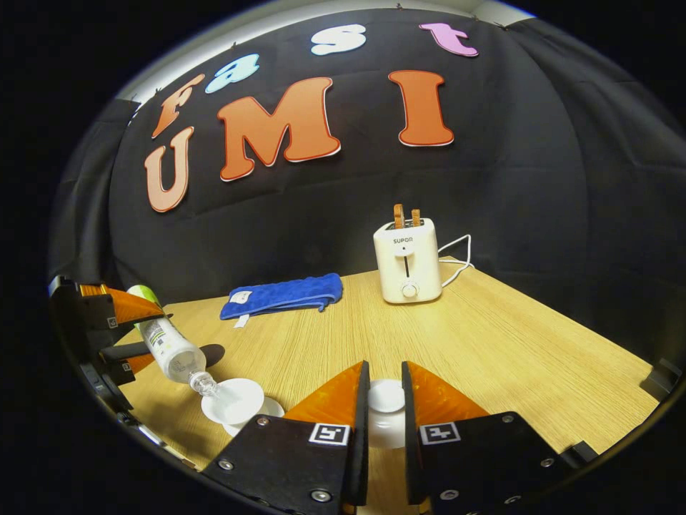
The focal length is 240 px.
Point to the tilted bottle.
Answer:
(170,346)

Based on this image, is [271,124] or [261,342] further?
[271,124]

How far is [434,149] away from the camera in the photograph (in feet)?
1.846

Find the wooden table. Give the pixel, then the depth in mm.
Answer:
(494, 336), 263 mm

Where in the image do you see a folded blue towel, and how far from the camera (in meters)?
[284,295], 0.587 meters

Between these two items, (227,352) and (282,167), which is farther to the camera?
(282,167)

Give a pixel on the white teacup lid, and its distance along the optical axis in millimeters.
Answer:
(386, 397), 109 millimeters

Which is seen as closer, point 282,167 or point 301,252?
point 282,167

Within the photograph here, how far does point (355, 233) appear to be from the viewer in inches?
26.57

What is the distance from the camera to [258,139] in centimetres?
56.2

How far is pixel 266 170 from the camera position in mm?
603

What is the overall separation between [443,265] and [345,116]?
58.4 cm

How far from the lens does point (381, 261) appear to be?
1.522ft

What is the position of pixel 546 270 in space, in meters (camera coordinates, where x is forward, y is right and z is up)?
(0.490, 0.613, -0.042)

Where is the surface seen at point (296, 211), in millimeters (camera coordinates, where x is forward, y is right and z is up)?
(650, -140, 152)

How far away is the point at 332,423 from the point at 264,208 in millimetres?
664

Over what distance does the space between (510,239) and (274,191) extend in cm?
74.0

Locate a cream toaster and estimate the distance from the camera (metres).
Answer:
(407, 261), 0.427 metres

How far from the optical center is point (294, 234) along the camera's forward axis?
67.7cm

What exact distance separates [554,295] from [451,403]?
72.4 centimetres

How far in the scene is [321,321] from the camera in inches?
18.34

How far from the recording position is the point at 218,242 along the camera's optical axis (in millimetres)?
686
